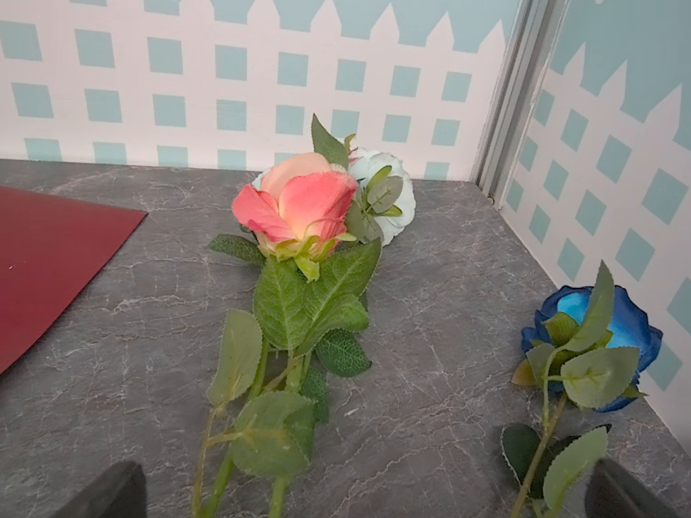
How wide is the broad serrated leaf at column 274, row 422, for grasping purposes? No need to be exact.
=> 3 cm
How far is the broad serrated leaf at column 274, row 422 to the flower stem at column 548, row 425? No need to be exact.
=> 14 cm
